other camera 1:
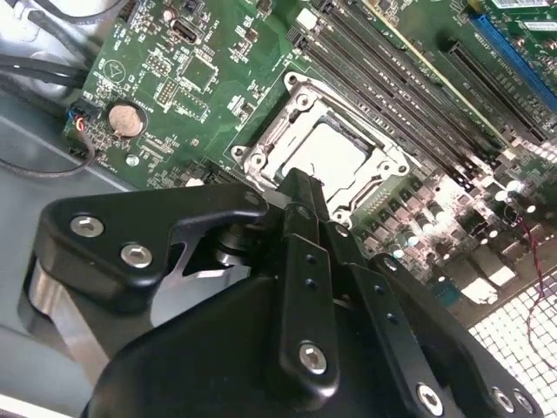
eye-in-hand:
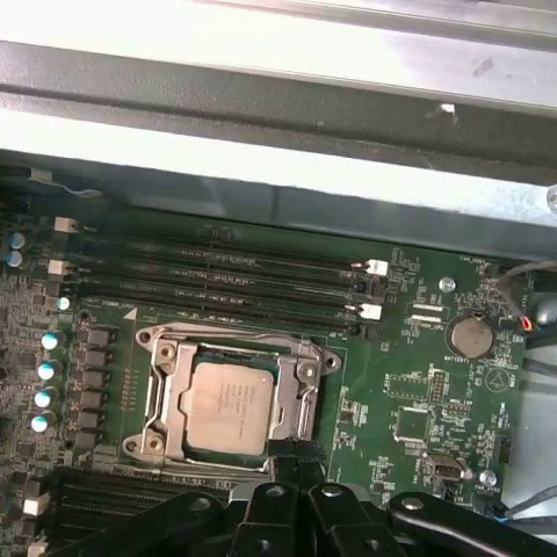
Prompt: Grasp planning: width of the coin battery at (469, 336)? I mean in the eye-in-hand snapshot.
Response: My estimate is 2.2 cm.

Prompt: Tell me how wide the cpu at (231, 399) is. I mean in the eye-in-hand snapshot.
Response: Roughly 4.5 cm.

